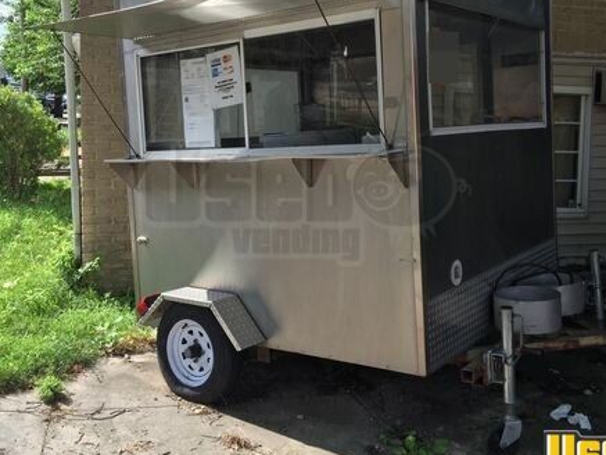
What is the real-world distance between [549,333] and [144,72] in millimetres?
2906

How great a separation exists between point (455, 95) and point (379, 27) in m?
0.62

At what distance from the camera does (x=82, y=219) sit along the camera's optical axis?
6.12 m

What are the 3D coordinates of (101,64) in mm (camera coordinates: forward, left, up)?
(5828, 1652, 1339)

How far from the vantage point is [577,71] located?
684 cm

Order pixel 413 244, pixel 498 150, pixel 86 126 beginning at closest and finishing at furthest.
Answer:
pixel 413 244 → pixel 498 150 → pixel 86 126

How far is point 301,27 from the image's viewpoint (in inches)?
147

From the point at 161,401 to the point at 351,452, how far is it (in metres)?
1.29

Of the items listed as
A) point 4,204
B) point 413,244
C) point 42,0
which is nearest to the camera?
point 413,244

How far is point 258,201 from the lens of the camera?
4.05 m

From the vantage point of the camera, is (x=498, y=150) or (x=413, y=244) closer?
(x=413, y=244)

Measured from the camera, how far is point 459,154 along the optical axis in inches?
146

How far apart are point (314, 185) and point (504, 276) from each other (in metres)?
1.28

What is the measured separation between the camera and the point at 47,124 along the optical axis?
1056cm

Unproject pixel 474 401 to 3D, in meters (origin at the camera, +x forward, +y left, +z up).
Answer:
(4.36, -1.04, -1.05)

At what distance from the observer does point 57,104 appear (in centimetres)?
2953

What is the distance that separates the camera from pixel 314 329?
153 inches

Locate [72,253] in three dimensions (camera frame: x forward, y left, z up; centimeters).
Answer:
(640, 205, -23)

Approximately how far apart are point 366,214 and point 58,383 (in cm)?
226

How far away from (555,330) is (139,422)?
2358mm

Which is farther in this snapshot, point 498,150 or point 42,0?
point 42,0

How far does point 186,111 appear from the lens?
440 cm

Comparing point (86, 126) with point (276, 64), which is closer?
point (276, 64)
